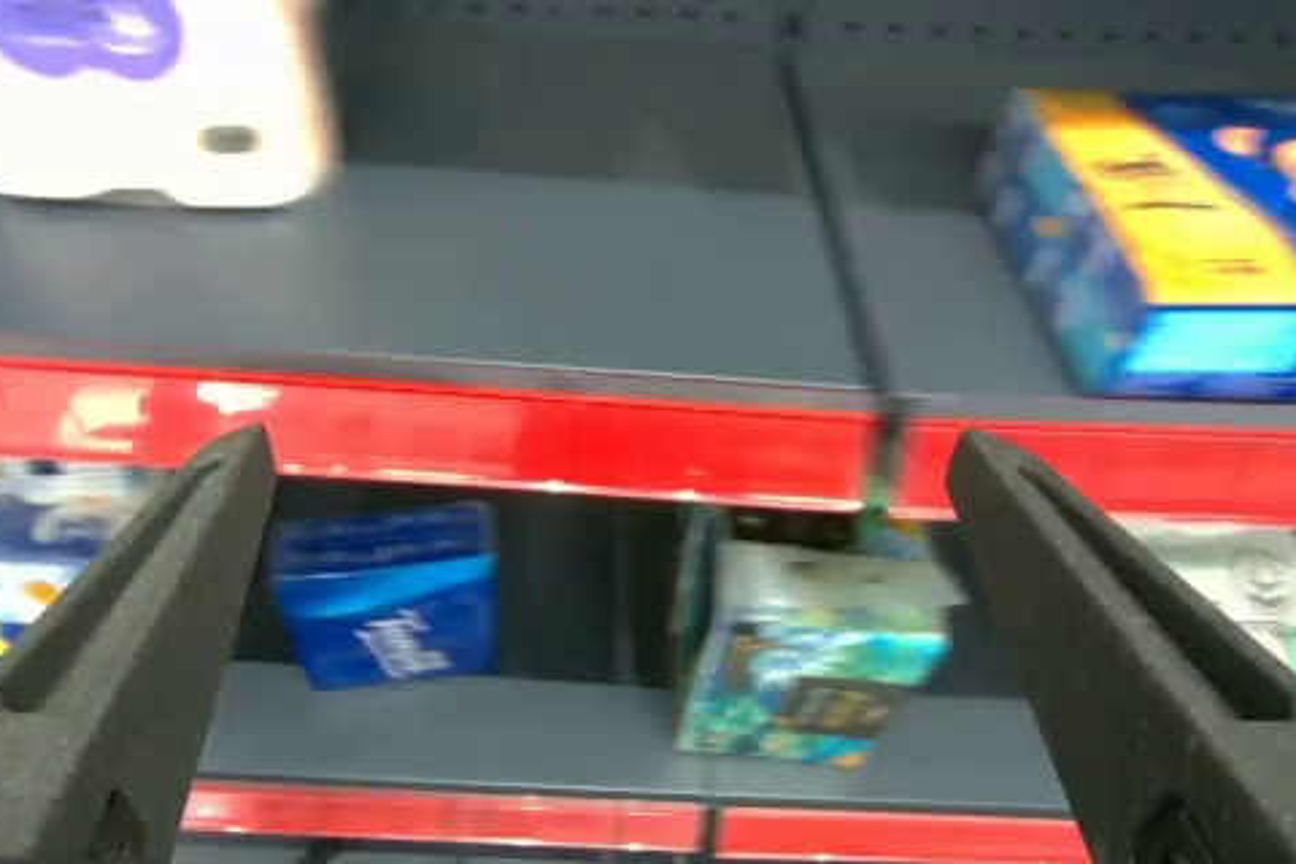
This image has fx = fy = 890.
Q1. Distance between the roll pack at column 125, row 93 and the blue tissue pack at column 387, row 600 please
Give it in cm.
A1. 36.4 cm

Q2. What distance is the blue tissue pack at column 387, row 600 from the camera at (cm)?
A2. 62.3 cm

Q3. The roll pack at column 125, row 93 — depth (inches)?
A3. 14.0 in

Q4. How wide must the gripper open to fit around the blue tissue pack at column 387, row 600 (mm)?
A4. 147 mm

